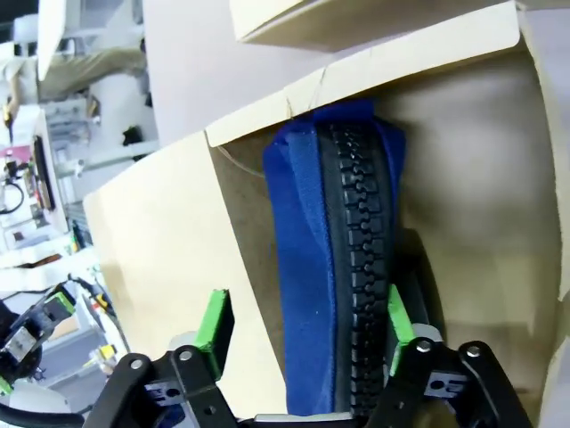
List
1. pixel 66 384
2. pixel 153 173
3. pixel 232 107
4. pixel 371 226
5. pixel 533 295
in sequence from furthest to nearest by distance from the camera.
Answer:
pixel 66 384 > pixel 232 107 > pixel 153 173 > pixel 533 295 > pixel 371 226

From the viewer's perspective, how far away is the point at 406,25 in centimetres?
15.5

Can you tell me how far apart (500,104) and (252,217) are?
17.2 cm

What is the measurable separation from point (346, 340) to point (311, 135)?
0.10m

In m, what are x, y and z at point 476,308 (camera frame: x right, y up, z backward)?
(0.135, -0.062, -0.196)

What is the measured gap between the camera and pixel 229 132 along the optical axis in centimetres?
18.5

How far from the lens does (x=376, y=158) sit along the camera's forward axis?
14.0 cm

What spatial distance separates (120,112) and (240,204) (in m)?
2.77

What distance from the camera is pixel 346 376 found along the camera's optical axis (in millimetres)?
145

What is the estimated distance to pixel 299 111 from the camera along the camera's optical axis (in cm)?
15.1

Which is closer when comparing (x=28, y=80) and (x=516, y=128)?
(x=516, y=128)

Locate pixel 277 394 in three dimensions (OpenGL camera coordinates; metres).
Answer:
(-0.007, -0.143, -0.242)

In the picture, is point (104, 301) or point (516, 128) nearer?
point (516, 128)

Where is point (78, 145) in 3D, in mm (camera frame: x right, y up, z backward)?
(-2434, 878, -3215)

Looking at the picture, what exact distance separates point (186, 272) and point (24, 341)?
193 mm

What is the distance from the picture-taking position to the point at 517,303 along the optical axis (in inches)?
6.85

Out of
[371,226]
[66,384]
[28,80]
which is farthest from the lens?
[66,384]

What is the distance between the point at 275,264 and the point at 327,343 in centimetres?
8.6

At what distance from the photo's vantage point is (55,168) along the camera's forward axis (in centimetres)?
123.7

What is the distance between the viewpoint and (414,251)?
0.718 feet

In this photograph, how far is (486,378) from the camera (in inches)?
3.06

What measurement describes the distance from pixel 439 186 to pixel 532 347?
13.7 cm

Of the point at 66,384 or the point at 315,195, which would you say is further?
the point at 66,384
